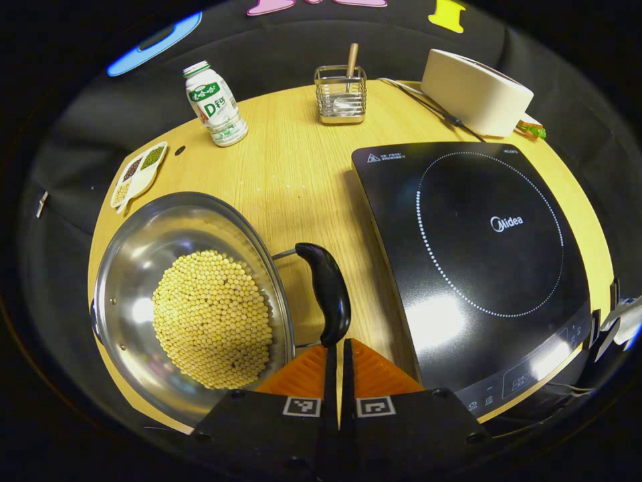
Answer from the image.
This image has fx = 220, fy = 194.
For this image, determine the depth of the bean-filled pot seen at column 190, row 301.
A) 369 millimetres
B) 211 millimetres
B
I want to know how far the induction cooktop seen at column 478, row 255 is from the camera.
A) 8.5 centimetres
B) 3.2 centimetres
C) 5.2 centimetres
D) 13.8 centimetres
D
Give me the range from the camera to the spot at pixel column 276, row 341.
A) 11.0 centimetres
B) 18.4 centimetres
B
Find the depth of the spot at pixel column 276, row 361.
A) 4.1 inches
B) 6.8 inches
B
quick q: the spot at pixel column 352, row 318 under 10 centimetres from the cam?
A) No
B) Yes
A
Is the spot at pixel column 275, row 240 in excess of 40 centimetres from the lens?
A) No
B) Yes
A
